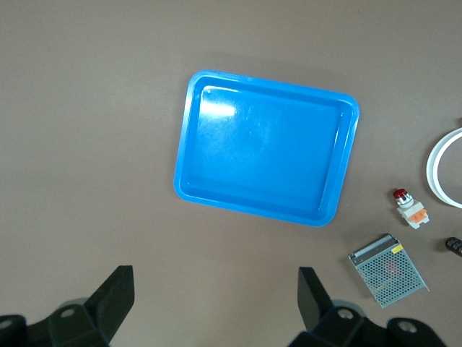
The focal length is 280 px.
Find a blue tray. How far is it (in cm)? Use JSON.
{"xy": [265, 148], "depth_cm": 57.7}
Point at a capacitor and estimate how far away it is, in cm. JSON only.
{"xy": [451, 246], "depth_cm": 56.0}
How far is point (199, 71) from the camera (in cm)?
54.0
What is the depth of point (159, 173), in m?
0.601
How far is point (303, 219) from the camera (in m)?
0.564
